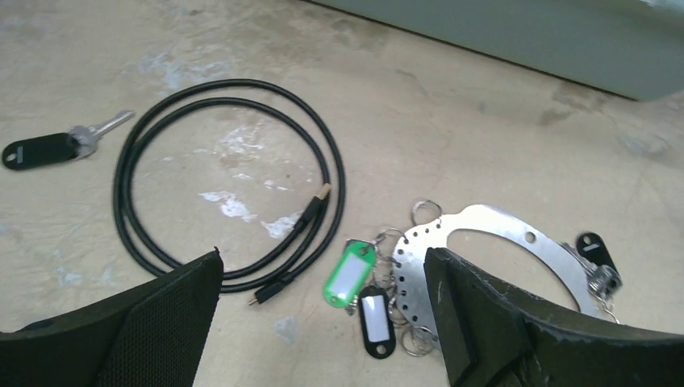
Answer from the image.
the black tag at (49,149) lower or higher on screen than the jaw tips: higher
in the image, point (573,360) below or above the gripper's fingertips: below
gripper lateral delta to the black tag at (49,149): 7.9 inches left
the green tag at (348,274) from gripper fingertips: 3.9 inches
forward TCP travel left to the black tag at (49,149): 4.1 inches
